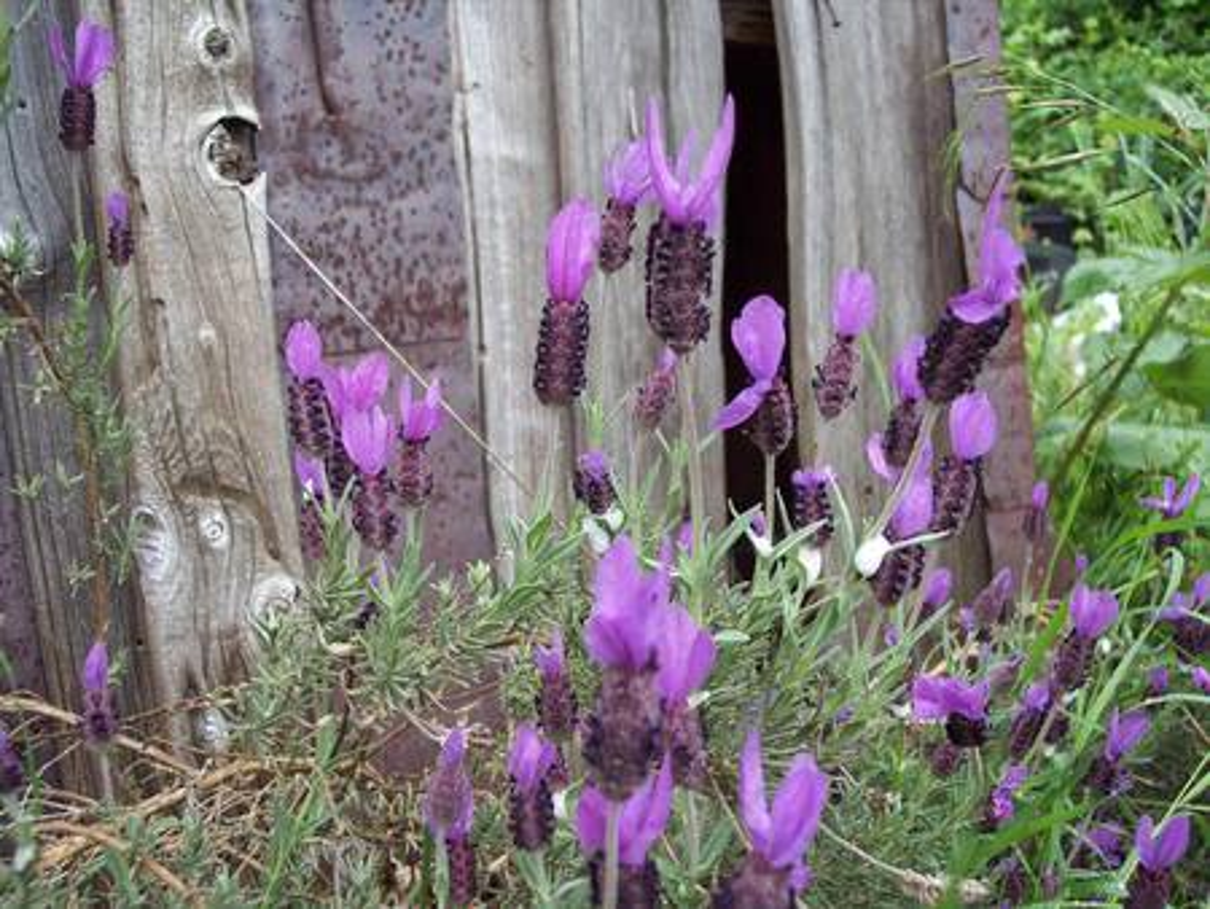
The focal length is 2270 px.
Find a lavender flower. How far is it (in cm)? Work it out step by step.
Position in the image: (625, 670)
Opposite edges: (619, 800), (627, 539)
Span in pixels = sqrt((627 - 619)^2 + (800 - 539)^2) = 261 px
Real span: about 4.4 cm
Distance = focal length * real span / span in pixels = 2270 * 4.4 / 261 = 38.3 cm
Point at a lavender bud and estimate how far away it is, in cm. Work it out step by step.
Position in the image: (678, 283)
Opposite edges: (678, 224), (681, 353)
Span in pixels = sqrt((681 - 678)^2 + (353 - 224)^2) = 129 px
Real span: about 2.7 cm
Distance = focal length * real span / span in pixels = 2270 * 2.7 / 129 = 47.5 cm
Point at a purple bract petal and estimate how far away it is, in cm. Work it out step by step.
Position in the image: (571, 251)
Opposite edges: (563, 299), (582, 200)
Span in pixels = sqrt((582 - 563)^2 + (299 - 200)^2) = 101 px
Real span: about 2.2 cm
Distance = focal length * real span / span in pixels = 2270 * 2.2 / 101 = 49.4 cm
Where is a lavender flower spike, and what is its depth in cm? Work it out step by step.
Position in the image: (764, 375)
Opposite edges: (759, 297), (764, 453)
Span in pixels = sqrt((764 - 759)^2 + (453 - 297)^2) = 156 px
Real span: about 3.6 cm
Distance = focal length * real span / span in pixels = 2270 * 3.6 / 156 = 52.4 cm
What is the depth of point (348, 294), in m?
0.74
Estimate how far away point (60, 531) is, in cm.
69.5
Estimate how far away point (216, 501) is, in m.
0.72
